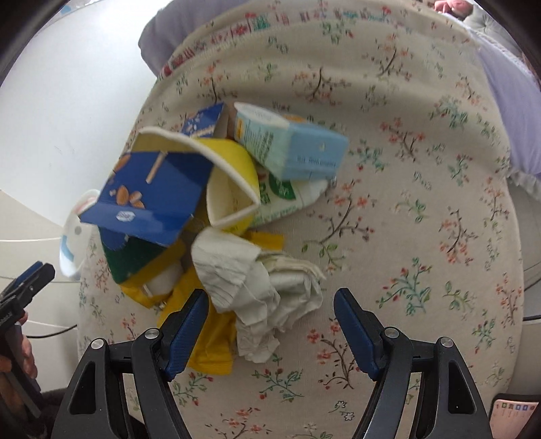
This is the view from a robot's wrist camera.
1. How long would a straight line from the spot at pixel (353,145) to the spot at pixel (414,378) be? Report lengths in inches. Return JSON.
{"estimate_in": 8.9}
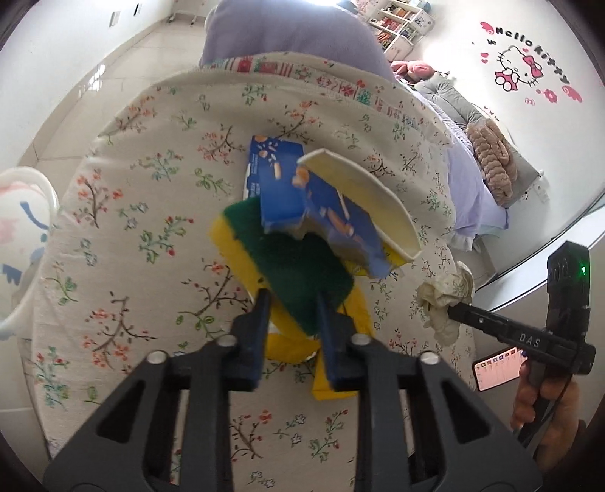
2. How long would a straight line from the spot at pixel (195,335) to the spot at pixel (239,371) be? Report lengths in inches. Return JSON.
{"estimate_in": 3.7}
